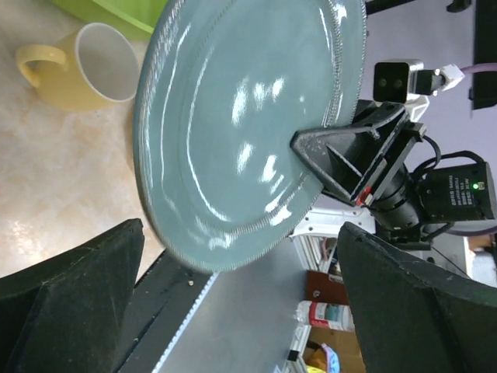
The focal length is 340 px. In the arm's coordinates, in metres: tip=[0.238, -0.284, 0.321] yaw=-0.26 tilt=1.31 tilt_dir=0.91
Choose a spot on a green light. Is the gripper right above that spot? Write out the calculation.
Green light: at (476, 186)
Where the gripper would land: (162, 234)
Offset right in the picture: about 0.247 m
Offset up in the picture: about 0.057 m
Picture right, in the arm's axes = (cos(yaw), sin(yaw)) = (cos(-0.26), sin(-0.26)) = (0.966, -0.257)
Picture up, in the arm's axes = (-sin(yaw), cos(yaw)) = (0.257, 0.966)
Move = offset right * picture right + offset up * picture up = 0.247 * (0.966, -0.257) + 0.057 * (0.257, 0.966) = (0.253, -0.008) m
Target = tip + move = (0.238, -0.284) + (0.253, -0.008) = (0.491, -0.292) m
Length of the move = sqrt(0.253^2 + (-0.008)^2) = 0.253 m
Lined up (within 0.02 m)? 0.253 >= 0.02, so no
